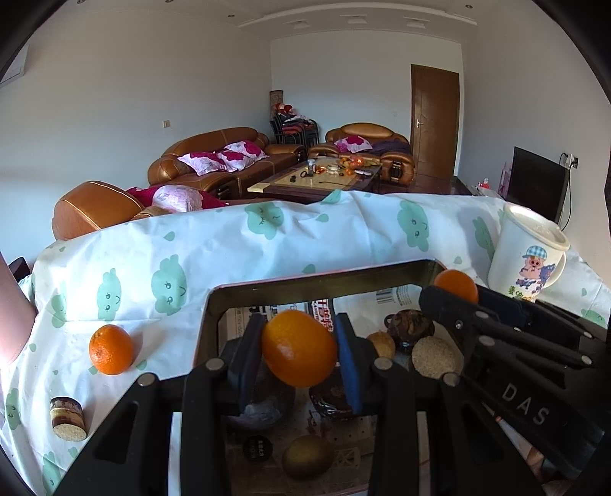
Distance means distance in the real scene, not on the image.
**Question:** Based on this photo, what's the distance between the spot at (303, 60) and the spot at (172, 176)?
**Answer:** Just about 3.40 metres.

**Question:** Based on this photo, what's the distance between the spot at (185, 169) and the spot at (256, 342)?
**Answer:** Just about 2.46 metres.

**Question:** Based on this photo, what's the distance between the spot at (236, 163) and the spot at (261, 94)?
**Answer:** Just about 2.27 metres.

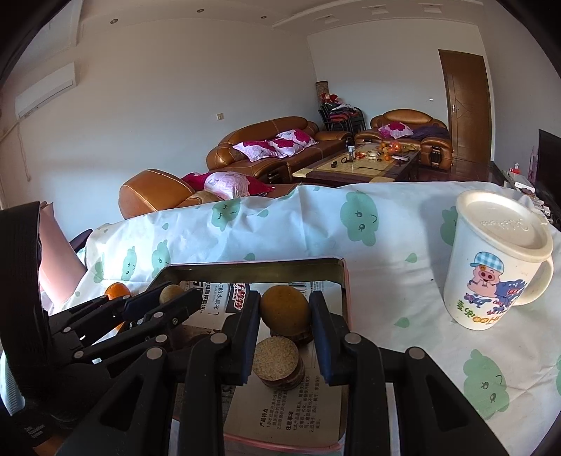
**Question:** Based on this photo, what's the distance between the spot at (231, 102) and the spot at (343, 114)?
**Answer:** Just about 1.99 metres.

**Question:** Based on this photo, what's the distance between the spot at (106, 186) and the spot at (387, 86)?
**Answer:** Just about 4.60 metres.

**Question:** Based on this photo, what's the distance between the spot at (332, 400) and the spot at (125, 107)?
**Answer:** Just about 2.76 metres.

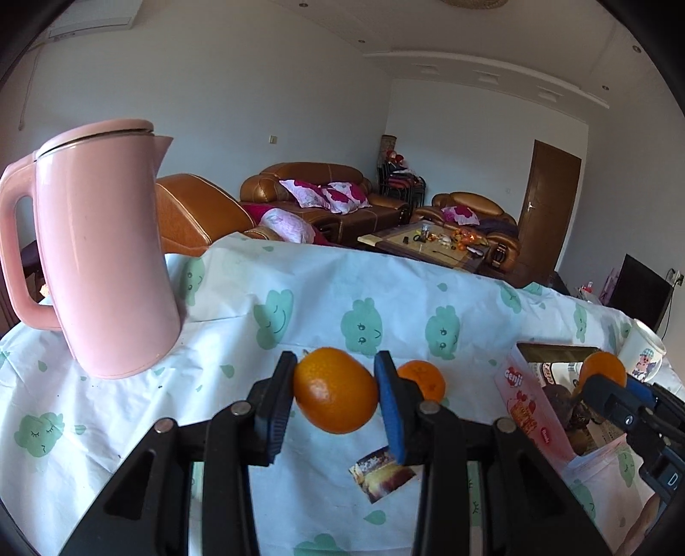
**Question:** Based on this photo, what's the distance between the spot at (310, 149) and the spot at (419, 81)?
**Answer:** Just about 2.71 metres.

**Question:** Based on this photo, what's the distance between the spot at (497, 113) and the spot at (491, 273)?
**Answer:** Just about 2.77 metres.

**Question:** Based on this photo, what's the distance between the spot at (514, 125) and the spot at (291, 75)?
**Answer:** Just about 3.45 metres.

